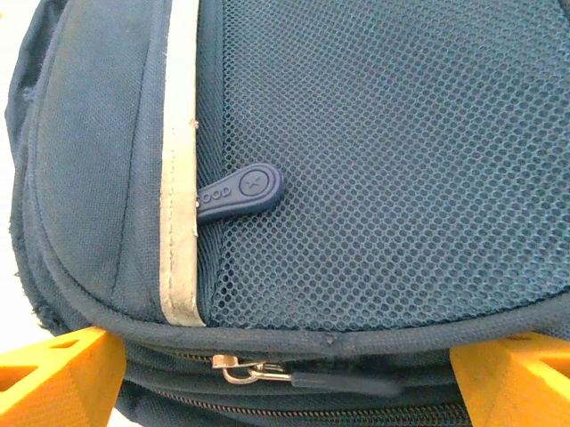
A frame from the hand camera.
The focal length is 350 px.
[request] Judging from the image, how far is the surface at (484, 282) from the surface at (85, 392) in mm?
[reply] 92
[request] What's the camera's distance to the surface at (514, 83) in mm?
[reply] 88
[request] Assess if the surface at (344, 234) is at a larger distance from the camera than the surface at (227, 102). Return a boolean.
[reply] False
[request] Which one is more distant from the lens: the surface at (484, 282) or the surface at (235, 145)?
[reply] surface at (235, 145)
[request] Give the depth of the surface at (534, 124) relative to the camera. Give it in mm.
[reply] 82
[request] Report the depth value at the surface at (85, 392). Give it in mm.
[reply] 78
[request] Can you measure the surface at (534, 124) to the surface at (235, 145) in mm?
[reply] 77
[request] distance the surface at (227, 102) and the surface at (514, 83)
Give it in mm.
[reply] 79
